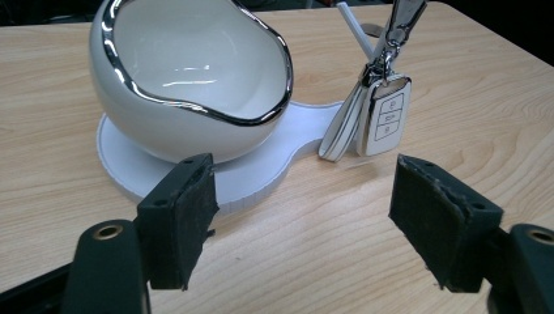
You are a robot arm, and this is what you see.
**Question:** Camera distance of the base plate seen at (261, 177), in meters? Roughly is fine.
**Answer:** About 0.23 m.

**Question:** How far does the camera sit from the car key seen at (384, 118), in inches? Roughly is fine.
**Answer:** About 9 in.

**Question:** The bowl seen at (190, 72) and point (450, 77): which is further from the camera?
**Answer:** Point (450, 77).

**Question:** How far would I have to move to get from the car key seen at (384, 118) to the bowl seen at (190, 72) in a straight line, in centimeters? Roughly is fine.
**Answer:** About 17 cm.

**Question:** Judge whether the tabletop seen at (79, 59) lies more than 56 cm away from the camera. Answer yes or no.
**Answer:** No.

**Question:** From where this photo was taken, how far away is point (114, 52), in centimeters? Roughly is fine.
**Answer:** About 15 cm.

